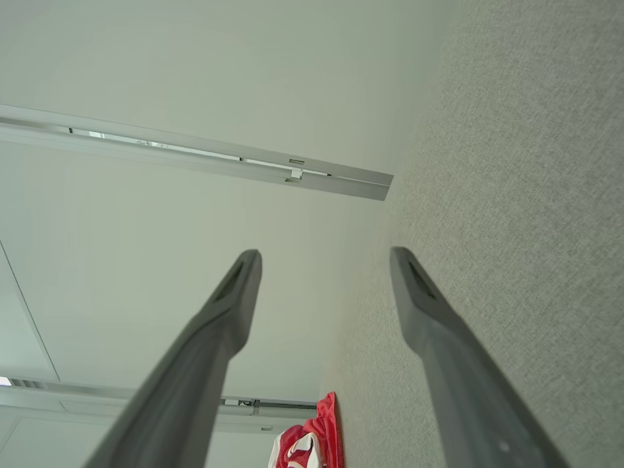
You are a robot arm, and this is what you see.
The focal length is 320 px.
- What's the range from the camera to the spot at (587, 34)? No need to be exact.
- It's roughly 16 centimeters from the lens.
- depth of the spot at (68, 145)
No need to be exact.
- The spot at (68, 145) sits about 68 centimeters away.
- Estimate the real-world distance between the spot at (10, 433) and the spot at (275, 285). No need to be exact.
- About 112 centimeters apart.
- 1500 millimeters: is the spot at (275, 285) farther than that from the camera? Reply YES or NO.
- NO
